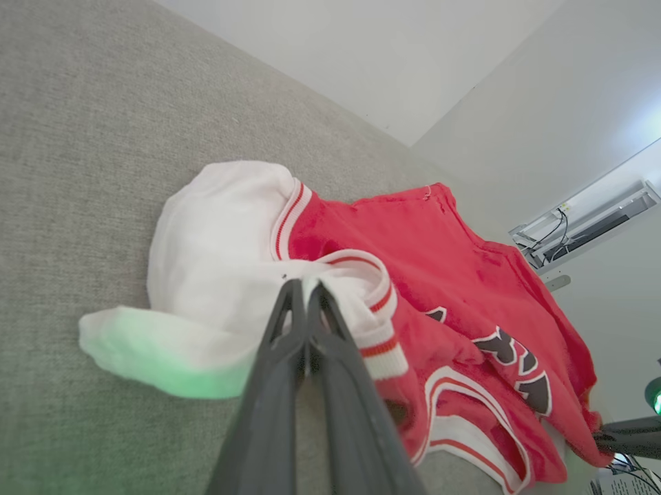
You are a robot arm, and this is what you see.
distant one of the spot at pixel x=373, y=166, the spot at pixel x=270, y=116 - the spot at pixel x=373, y=166
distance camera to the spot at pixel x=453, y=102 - 726 millimetres
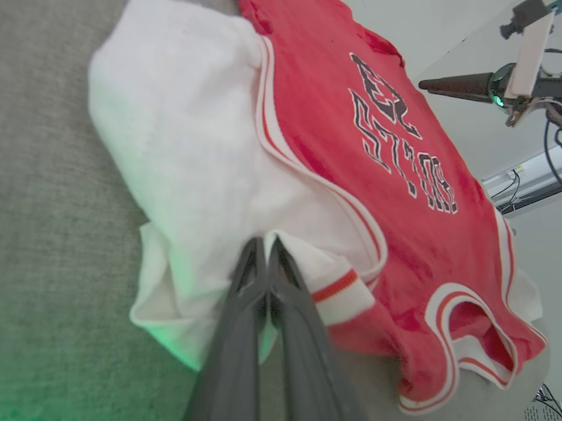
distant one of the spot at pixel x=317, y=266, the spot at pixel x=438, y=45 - the spot at pixel x=438, y=45
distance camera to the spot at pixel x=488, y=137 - 1111 millimetres
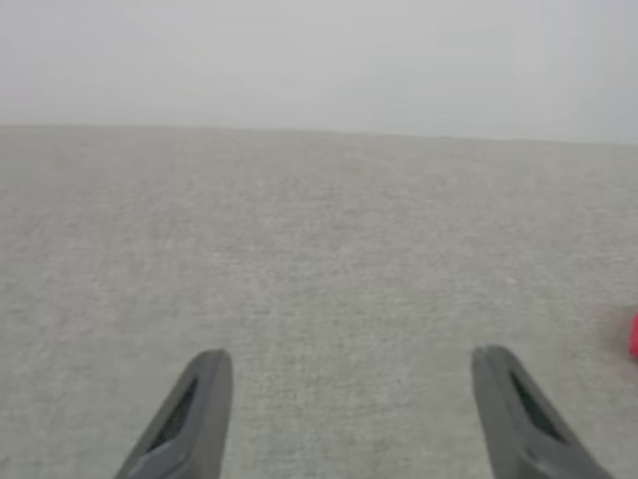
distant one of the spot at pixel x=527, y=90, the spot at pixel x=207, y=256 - the spot at pixel x=527, y=90
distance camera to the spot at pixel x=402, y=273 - 234 millimetres
